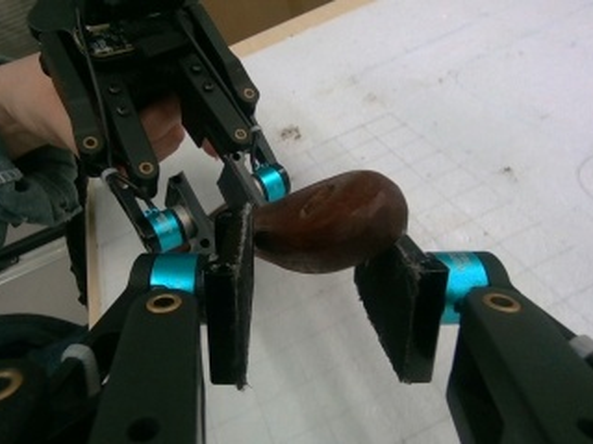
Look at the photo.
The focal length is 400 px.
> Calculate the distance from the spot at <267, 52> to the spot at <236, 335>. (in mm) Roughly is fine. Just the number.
428
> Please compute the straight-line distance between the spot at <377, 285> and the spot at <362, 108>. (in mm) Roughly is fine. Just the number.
258
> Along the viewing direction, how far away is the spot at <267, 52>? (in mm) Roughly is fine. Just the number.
449
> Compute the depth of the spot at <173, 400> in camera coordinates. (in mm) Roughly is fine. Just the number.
50
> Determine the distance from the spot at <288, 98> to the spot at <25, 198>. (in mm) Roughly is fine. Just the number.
229
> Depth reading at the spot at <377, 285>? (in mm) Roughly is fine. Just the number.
97
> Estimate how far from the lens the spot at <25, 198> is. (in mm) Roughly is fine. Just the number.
255
